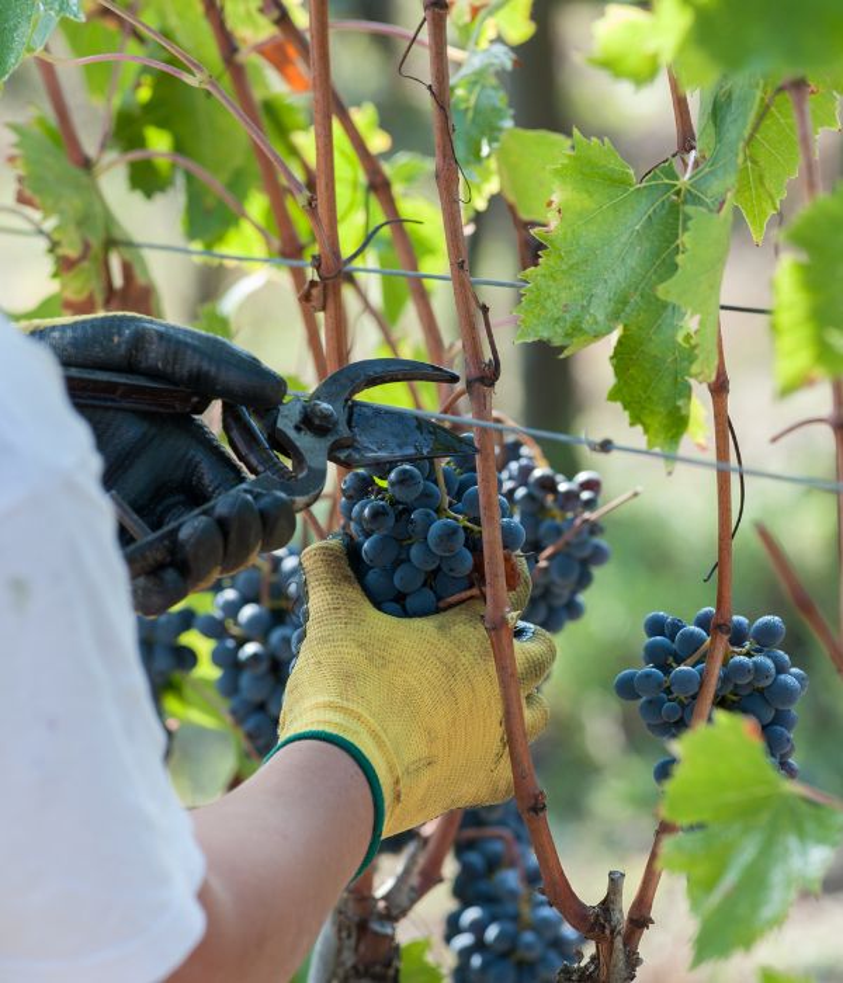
the green grape leaf seen at x=639, y=261 ↔ the black glove seen at x=177, y=447 distance (m) = 0.203
viewer distance to the yellow knit glove seen at x=408, y=695 (m) = 0.794
camera range to the pruning shear seen at x=281, y=434 (m) = 0.764
